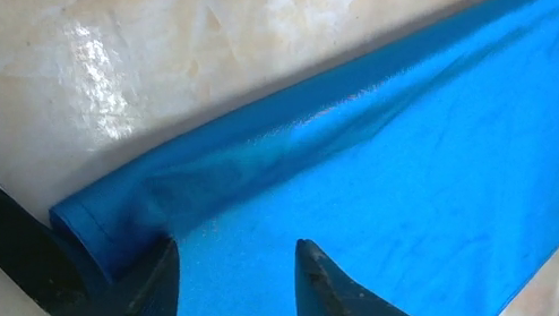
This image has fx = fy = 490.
What distance is there between pixel 113,273 and pixel 10,48? Report lengths in cm. Roughly is fine. Just the number. -> 6
From where this photo was taken, how far away is pixel 10,48? Report lengths in cm. Roughly is fine. Just the number. -> 11
Pixel 77,104 is how far from the camera? Report lengths in cm. Roughly is fine. Just the number. -> 12
Please determine how far apart pixel 115,133 and pixel 70,199 are. Report lengths in cm. Roughly is fine. Just the number. -> 2
